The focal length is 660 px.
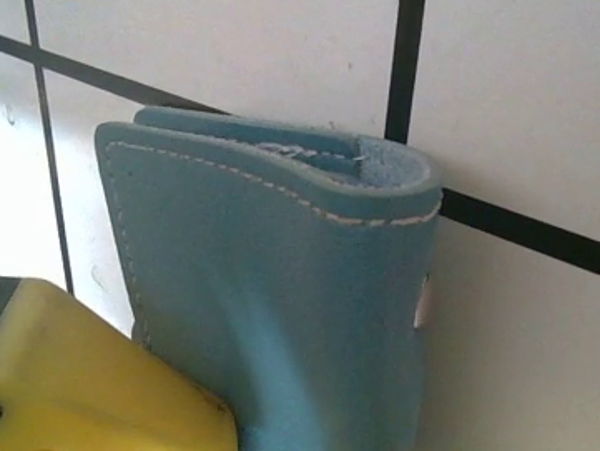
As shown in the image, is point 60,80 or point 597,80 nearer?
point 597,80

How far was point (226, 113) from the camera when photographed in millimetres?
115

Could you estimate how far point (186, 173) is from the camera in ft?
0.307

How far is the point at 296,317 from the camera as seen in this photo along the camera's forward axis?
0.078 m

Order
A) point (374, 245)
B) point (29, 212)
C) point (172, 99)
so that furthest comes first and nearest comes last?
point (29, 212), point (172, 99), point (374, 245)

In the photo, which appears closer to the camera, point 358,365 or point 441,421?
point 358,365

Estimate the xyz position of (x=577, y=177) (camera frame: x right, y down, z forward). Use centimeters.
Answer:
(3.2, -0.6, 7.3)

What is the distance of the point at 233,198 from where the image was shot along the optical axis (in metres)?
0.086

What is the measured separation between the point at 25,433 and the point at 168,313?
0.037 m

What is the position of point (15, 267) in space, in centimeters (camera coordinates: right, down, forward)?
(-8.4, 1.3, 20.2)

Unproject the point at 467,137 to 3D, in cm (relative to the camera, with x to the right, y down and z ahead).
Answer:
(2.1, -1.1, 8.2)

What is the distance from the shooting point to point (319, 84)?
98 millimetres

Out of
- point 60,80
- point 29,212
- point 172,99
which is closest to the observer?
point 172,99

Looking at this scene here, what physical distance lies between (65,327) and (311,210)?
0.142ft

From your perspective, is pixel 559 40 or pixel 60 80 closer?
pixel 559 40

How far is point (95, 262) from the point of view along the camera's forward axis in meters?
0.164

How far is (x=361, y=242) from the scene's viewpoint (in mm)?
63

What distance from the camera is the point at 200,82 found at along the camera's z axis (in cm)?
11.7

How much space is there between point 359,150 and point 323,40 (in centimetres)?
1.8

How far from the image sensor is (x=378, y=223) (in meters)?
0.063

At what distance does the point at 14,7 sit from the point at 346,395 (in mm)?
128

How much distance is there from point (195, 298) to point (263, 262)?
2.4 cm
